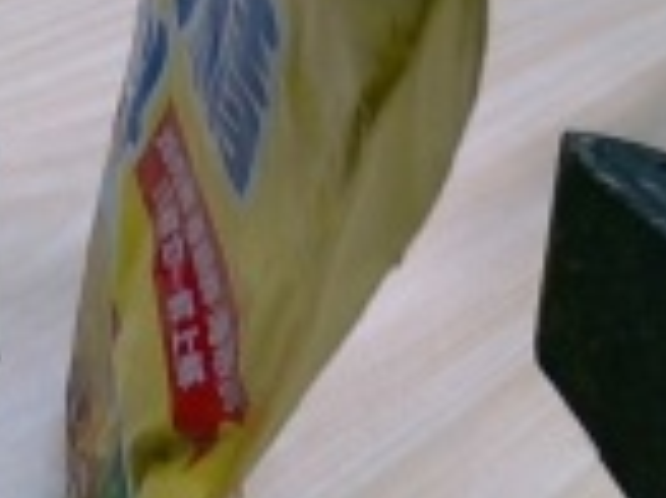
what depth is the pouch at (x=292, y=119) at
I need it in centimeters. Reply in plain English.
The distance between the lens and the pouch at (x=292, y=119) is 9.0 cm.

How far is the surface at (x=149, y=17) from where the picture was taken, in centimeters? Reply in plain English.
The surface at (x=149, y=17) sits 13.0 cm from the camera.

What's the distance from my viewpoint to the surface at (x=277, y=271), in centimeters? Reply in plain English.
The surface at (x=277, y=271) appears at a camera distance of 9.5 cm.

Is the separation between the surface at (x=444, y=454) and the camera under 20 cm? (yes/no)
no

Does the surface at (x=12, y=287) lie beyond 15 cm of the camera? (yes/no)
yes

